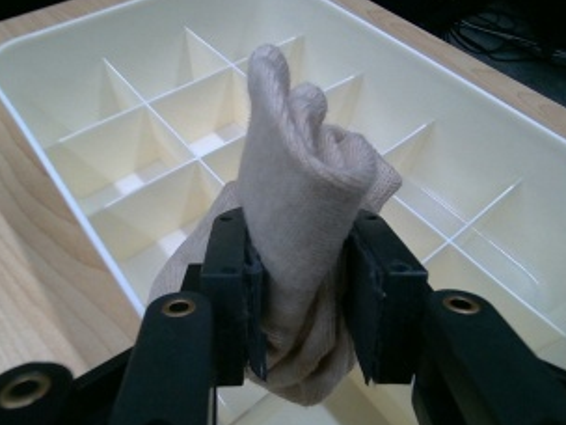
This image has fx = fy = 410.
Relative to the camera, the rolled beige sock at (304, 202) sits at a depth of 0.07 meters.
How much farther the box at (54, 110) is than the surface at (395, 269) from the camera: 0.18 meters.
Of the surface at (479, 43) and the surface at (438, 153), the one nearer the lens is the surface at (438, 153).
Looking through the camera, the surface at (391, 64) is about 0.25 meters away.
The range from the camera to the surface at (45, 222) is 0.24 meters.
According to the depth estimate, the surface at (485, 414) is 0.05 meters from the camera.
